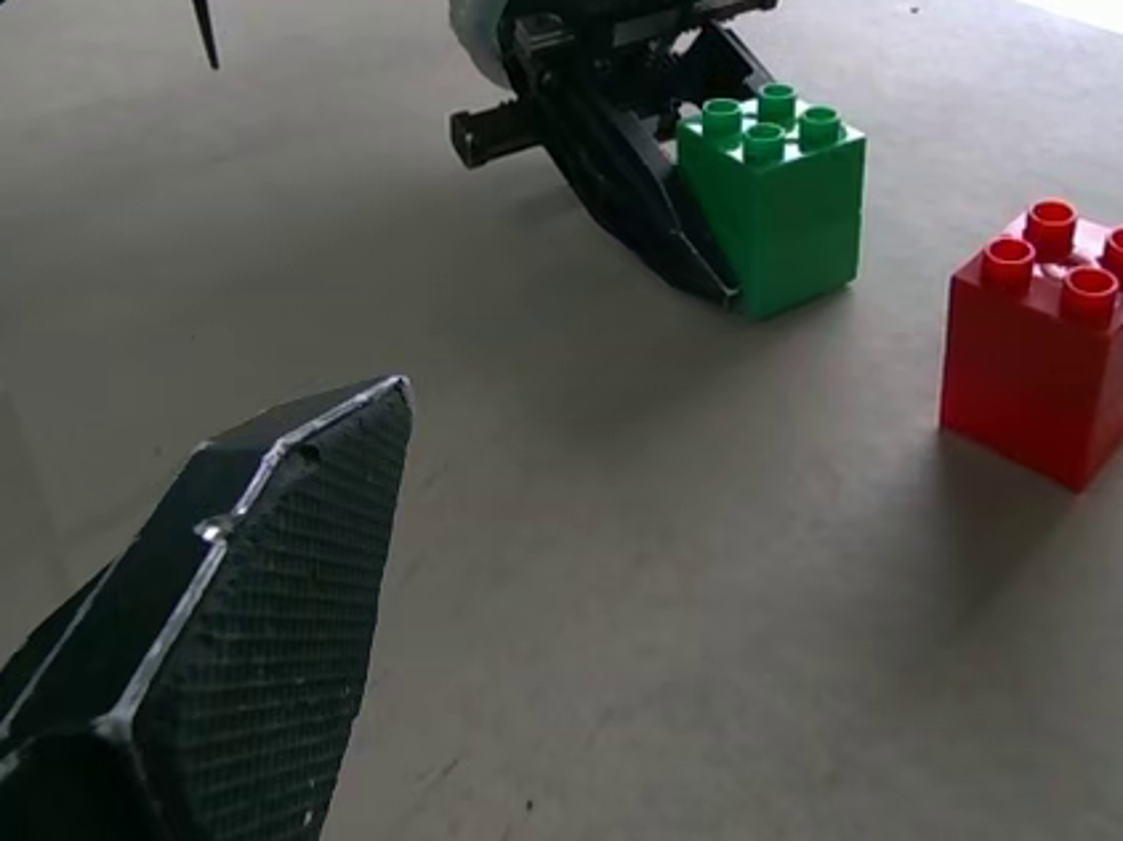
Since the green cube at (x=770, y=163) won't move, the red cube at (x=1065, y=302) must go to the left in the image to meet it.
For the red cube at (x=1065, y=302) versus the green cube at (x=770, y=163) in the camera frame, the vertical direction is down.
